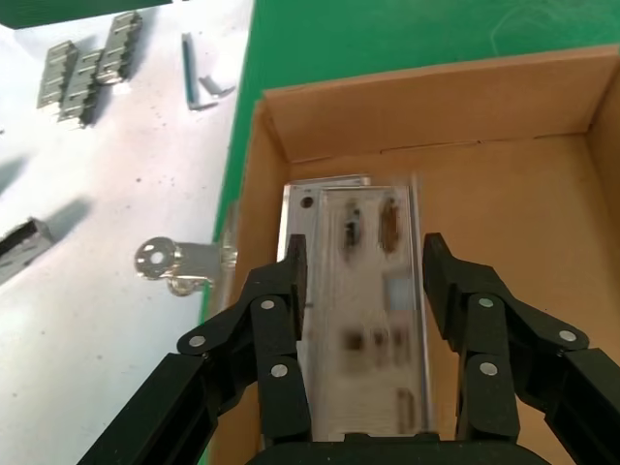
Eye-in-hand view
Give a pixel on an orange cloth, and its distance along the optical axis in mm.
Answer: I can't answer that: there isn't an orange cloth in the photo.
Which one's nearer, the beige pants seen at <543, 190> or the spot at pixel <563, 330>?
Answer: No beige pants in view, so I can't say.
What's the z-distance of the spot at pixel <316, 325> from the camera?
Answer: 196 mm
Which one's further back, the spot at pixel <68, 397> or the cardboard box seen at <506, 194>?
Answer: the spot at pixel <68, 397>
